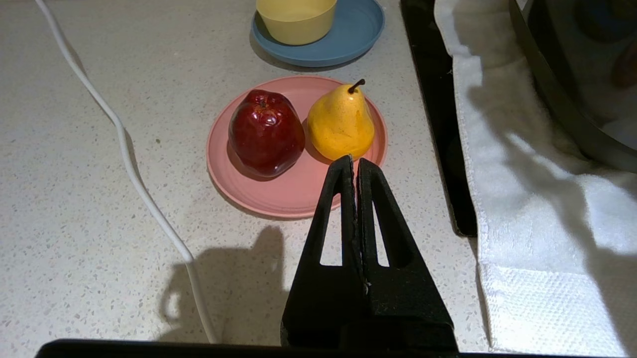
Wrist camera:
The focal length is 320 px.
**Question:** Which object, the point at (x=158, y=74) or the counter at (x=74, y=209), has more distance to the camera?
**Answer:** The point at (x=158, y=74)

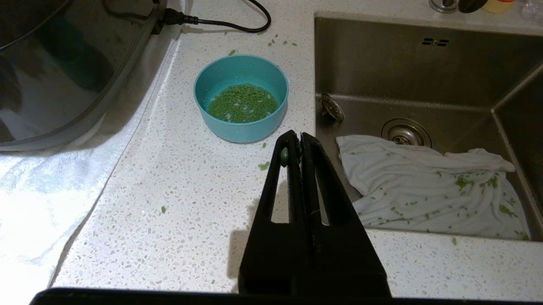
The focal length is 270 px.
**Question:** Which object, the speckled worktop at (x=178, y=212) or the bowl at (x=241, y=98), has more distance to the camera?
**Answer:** The bowl

